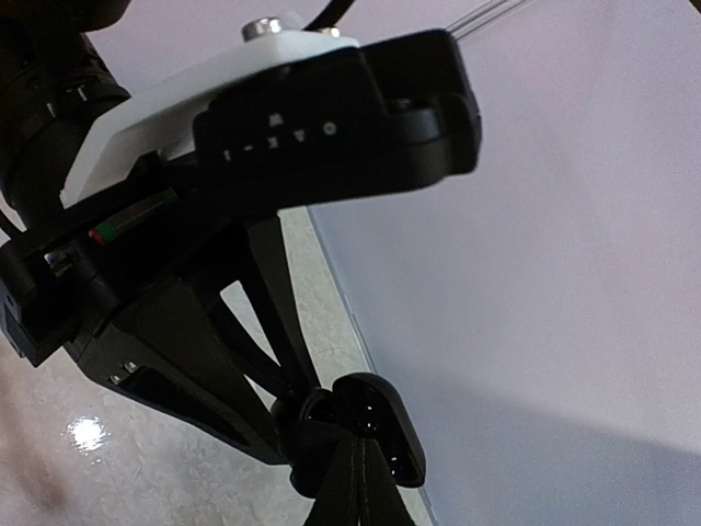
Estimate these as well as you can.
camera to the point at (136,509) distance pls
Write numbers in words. Twelve inches.
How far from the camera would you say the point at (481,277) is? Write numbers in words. Twenty-six inches.
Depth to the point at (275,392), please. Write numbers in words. Six inches.
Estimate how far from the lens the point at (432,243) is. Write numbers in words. Twenty-seven inches.
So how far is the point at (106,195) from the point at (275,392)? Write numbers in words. Four inches.
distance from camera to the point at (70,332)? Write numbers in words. Three inches.
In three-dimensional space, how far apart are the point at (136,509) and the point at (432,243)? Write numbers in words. Twenty-five inches.
